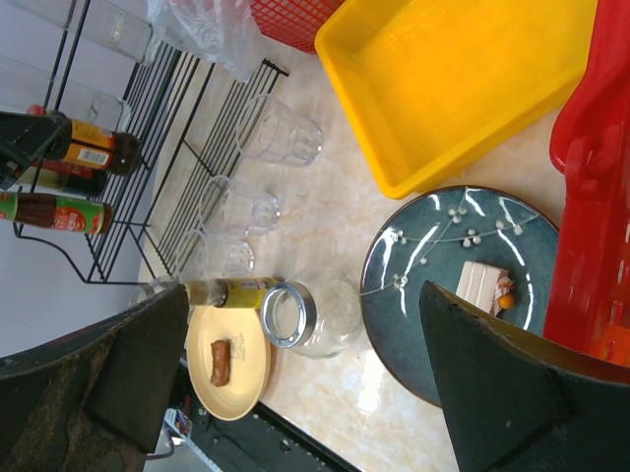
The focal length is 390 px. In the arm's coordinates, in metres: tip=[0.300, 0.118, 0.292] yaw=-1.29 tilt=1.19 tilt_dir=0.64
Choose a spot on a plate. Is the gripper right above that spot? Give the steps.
Plate: pixel (420, 246)
Going straight down, the gripper lands at: (494, 303)
Offset right in the picture ≈ -0.075 m
Offset up in the picture ≈ 0.061 m
Picture right, in the arm's axes = (cos(yaw), sin(yaw)) = (cos(-1.29), sin(-1.29)) = (0.277, -0.961)
Picture up, in the arm's axes = (-sin(yaw), cos(yaw)) = (0.961, 0.277)
Move = offset right × picture right + offset up × picture up = -0.075 × (0.277, -0.961) + 0.061 × (0.961, 0.277) = (0.038, 0.089) m
Target = tip + move = (0.300, 0.118) + (0.038, 0.089) = (0.338, 0.207) m
Length of the move = √(0.038² + 0.089²) = 0.097 m
Lined up (within 0.02 m)? 0.097 ≥ 0.02, so no
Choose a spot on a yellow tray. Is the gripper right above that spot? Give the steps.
Yellow tray: pixel (436, 79)
Going straight down, the gripper lands at: (494, 303)
Offset right in the picture ≈ -0.048 m
Offset up in the picture ≈ 0.246 m
Picture right, in the arm's axes = (cos(yaw), sin(yaw)) = (cos(-1.29), sin(-1.29)) = (0.277, -0.961)
Picture up, in the arm's axes = (-sin(yaw), cos(yaw)) = (0.961, 0.277)
Move = offset right × picture right + offset up × picture up = -0.048 × (0.277, -0.961) + 0.246 × (0.961, 0.277) = (0.223, 0.114) m
Target = tip + move = (0.300, 0.118) + (0.223, 0.114) = (0.523, 0.232) m
Length of the move = √(0.223² + 0.114²) = 0.250 m
Lined up (within 0.02 m)? 0.250 ≥ 0.02, so no
